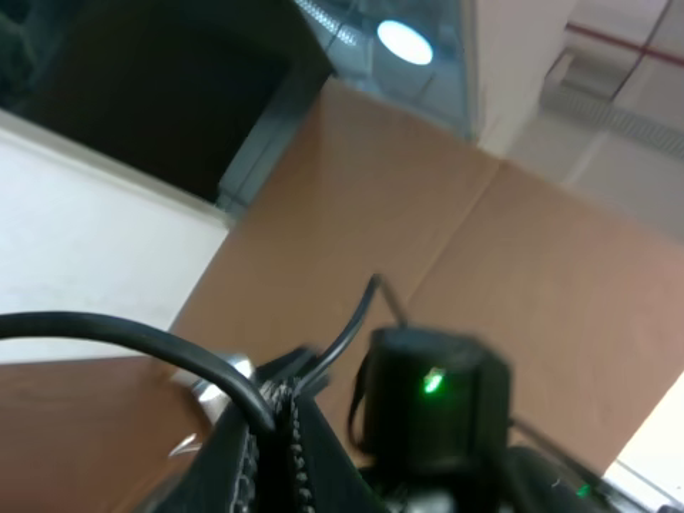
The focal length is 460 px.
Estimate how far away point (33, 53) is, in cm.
92.4
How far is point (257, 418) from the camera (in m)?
0.083
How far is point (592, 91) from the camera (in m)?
2.721
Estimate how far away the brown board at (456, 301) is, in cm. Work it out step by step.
Real size ≈ 79.4 cm
Edges: (254, 205), (659, 399)
Size in the image = sqrt((659 - 254)^2 + (399 - 205)^2) = 449 px
Distance from the camera = focal length * real size / size in the image = 460 * 79.4 / 449 = 81.3 cm
